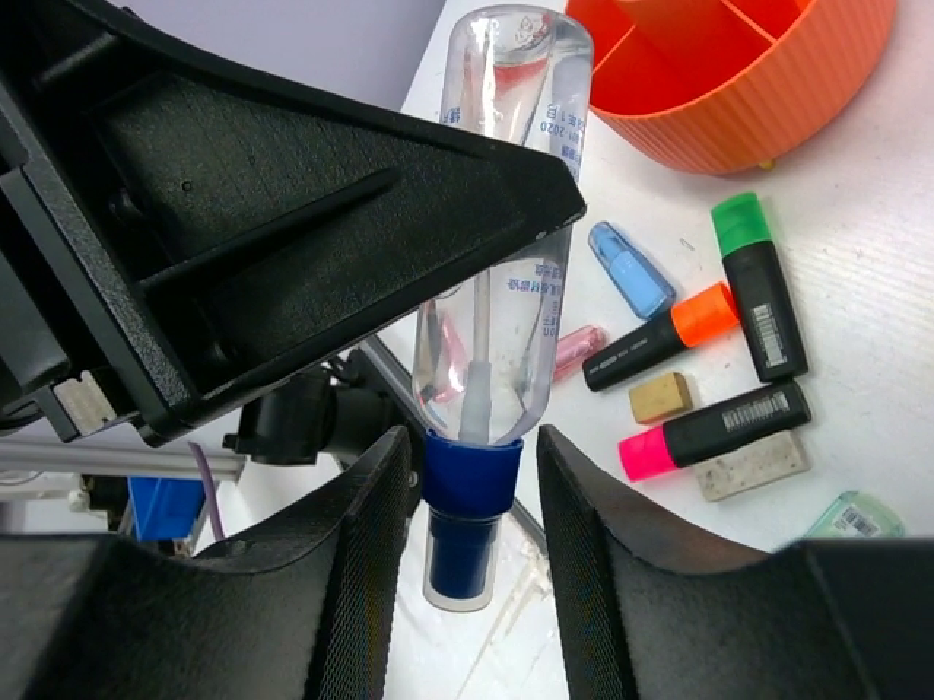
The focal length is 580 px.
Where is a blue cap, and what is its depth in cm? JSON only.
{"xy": [639, 283], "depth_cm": 35.5}
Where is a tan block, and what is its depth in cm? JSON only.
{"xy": [663, 397], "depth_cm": 33.2}
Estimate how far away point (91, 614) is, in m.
0.033
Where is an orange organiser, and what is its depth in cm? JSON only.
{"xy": [698, 57], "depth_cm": 28.6}
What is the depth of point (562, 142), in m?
0.111
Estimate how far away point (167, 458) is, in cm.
75.2
